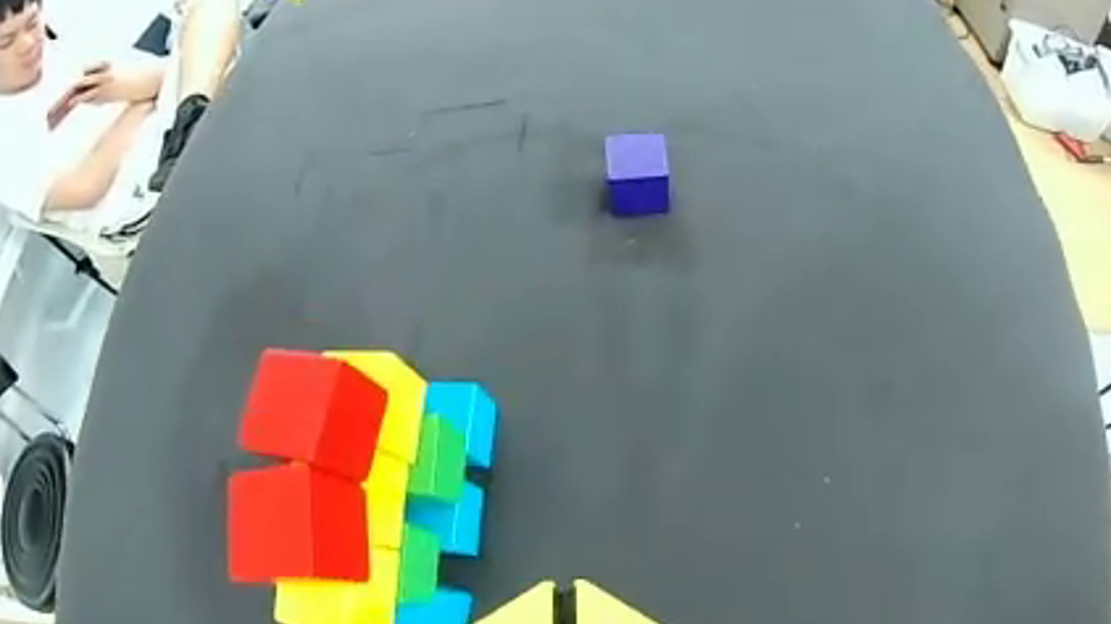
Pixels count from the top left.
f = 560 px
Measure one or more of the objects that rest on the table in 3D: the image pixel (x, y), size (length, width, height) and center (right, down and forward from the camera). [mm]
purple cube: [635, 164], [31, 30, 31], [42, -69, 284] mm

